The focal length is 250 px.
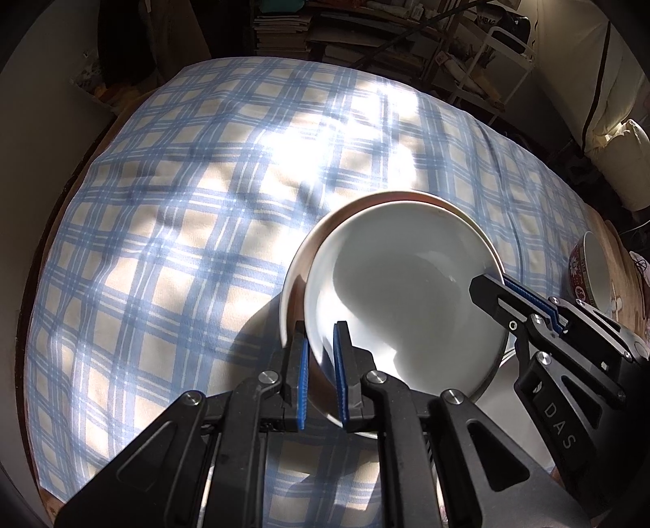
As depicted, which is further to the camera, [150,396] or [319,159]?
[319,159]

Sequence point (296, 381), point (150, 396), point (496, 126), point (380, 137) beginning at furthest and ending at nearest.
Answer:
point (496, 126)
point (380, 137)
point (150, 396)
point (296, 381)

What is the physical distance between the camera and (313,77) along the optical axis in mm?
263

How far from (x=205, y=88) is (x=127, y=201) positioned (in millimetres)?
193

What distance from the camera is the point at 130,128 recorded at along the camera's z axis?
22.9cm

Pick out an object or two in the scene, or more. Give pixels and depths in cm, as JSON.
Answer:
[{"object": "pink-brown plate", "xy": [294, 284], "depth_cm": 12.0}, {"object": "white bowl", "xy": [401, 300], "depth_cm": 15.2}, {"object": "blue checked tablecloth", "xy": [183, 227], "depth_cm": 17.3}]

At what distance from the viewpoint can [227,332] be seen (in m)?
0.152

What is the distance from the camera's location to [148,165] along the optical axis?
19.1 centimetres

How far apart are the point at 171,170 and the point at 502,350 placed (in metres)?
0.289

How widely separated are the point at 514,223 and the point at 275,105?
305 mm

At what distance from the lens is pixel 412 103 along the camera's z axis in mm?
267

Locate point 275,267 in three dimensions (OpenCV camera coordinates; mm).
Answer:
(-32, 2, 169)

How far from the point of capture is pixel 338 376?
0.086m

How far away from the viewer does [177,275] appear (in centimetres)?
16.0

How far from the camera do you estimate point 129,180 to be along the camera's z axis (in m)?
0.189

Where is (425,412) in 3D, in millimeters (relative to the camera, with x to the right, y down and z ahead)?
(32, 46, 64)

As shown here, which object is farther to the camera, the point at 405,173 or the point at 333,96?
the point at 333,96

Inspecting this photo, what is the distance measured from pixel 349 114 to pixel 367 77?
0.372 ft
